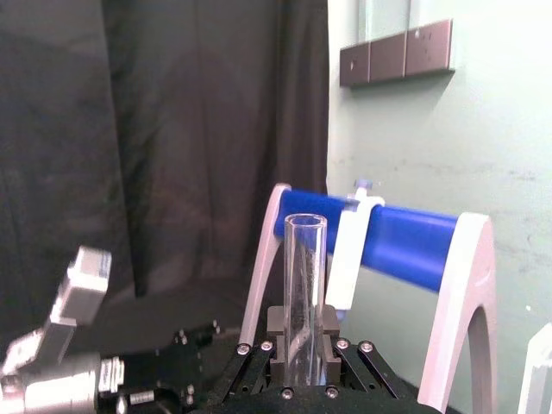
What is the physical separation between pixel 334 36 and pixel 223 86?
0.31 meters

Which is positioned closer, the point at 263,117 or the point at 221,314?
the point at 221,314

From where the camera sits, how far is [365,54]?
763 millimetres

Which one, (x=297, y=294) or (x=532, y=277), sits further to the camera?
(x=532, y=277)

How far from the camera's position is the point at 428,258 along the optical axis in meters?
0.31

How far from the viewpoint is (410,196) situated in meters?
0.78

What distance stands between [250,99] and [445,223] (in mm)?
609

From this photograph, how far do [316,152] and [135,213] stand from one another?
45.6 cm

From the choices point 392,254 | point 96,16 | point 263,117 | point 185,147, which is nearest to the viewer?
point 392,254

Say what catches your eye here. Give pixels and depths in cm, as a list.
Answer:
- tube (303, 297): 13.4 cm

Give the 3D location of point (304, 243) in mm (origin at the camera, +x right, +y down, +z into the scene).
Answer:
(11, 14, 130)

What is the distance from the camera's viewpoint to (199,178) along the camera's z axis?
0.78 meters

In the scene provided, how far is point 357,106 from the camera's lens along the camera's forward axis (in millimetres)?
849

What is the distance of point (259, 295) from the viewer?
513mm

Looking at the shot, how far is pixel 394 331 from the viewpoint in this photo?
87.6 centimetres

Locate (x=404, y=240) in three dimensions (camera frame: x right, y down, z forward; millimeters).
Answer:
(128, 32, 335)

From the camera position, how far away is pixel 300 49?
803 millimetres

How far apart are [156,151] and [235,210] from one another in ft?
0.79
